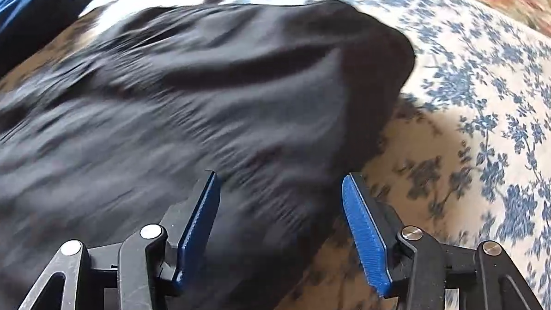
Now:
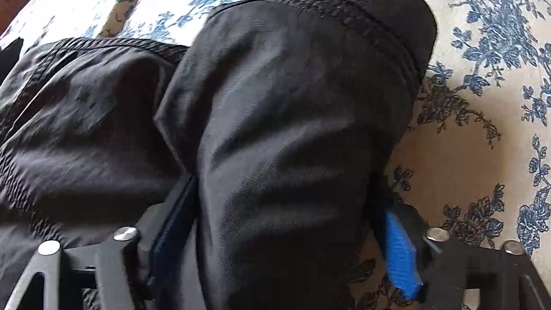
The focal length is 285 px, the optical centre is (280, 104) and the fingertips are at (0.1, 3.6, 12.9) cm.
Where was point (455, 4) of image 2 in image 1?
[428, 66]
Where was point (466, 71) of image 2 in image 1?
[426, 100]
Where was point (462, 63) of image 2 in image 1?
[424, 96]
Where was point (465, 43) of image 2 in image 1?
[428, 87]
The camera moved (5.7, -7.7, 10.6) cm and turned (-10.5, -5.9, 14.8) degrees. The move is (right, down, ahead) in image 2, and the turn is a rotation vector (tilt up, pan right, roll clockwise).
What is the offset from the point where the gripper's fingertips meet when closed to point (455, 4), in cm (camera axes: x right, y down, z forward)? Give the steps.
In image 1: (428, 66)
Lens distortion: too large to triangulate
Depth ≈ 17.9 cm
Right of the camera ≈ 13.4 cm
Down from the camera ≈ -7.7 cm
From the fingertips = (right, down, depth) - fingertips = (13.4, -7.7, 17.9) - (0.1, 3.6, 12.9) = (13.3, -11.3, 5.0) cm
Between the fingers? no
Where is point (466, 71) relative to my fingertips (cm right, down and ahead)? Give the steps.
In image 1: (426, 100)
Lens distortion: significant, but it mostly cancels in the depth
Corrected for the turn = (426, 100) rotated by (10.5, 5.9, -14.8) degrees = (457, 0)
Disparity in y = 0 - 71 = -71 px
Pixels from centre = 0 - 104 = -104 px
Depth = (focal length × move down - pixels from centre × move ahead) / disparity = (285 × (-7.7) - (-104) × 10.6) / (-71) = (-2194.5 - (-1102.4)) / (-71) = -1092.1 / (-71) = 15.4 cm
Right of the camera ≈ 12.0 cm
Down from the camera ≈ -2.1 cm
From the fingertips = (right, down, depth) - fingertips = (12.0, -2.1, 15.4) - (0.1, 3.6, 12.9) = (11.9, -5.7, 2.5) cm
Between the fingers? no
